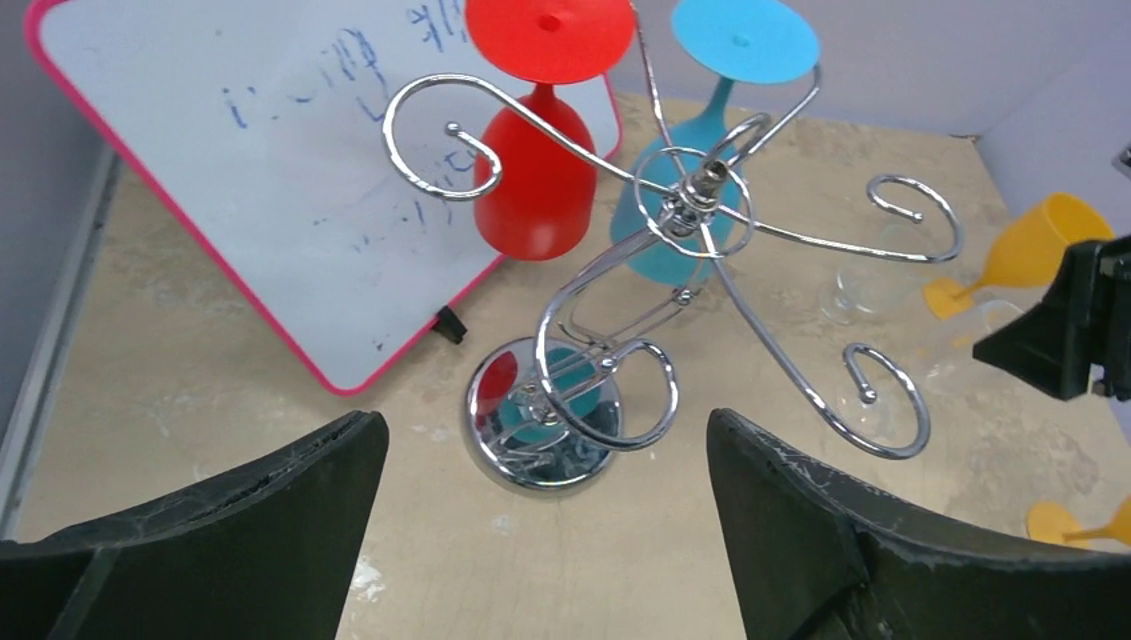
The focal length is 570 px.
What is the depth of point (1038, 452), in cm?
64.6
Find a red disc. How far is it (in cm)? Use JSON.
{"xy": [555, 40], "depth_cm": 24.1}
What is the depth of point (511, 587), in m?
0.453
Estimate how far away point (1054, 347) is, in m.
0.368
